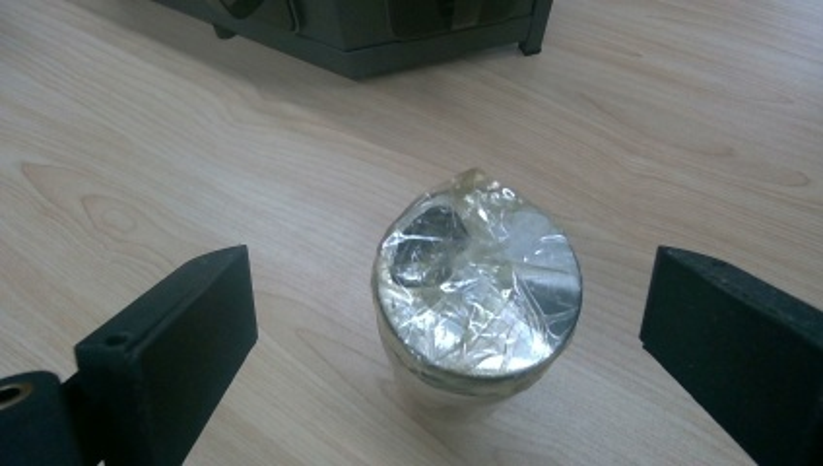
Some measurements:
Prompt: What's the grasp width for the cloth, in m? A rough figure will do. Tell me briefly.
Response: I don't see any cloth in this image.

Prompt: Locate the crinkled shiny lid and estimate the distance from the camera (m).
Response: (x=474, y=292), 0.10m

